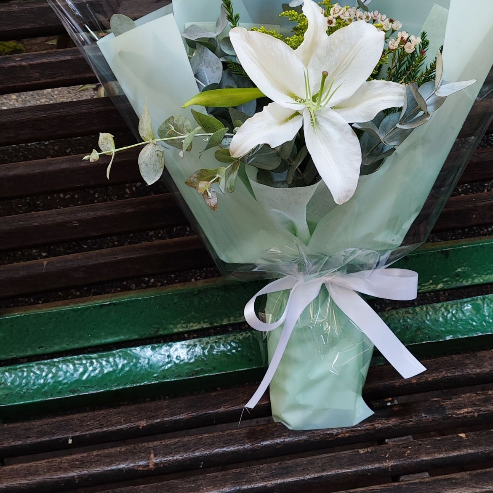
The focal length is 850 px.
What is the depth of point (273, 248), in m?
0.759
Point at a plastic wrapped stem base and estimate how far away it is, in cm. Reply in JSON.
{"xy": [319, 366], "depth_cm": 81.4}
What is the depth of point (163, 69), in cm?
70.0
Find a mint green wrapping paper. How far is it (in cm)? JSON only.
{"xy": [313, 209], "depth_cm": 72.5}
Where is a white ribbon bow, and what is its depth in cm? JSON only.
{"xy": [350, 308], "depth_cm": 80.8}
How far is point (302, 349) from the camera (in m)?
0.819
